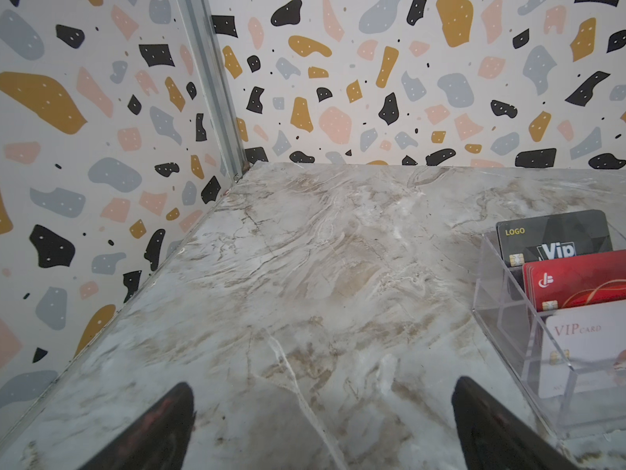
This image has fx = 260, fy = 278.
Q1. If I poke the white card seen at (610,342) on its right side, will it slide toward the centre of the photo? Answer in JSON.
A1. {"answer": "yes"}

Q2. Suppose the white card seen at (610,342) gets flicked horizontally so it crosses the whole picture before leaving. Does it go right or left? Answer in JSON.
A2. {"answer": "left"}

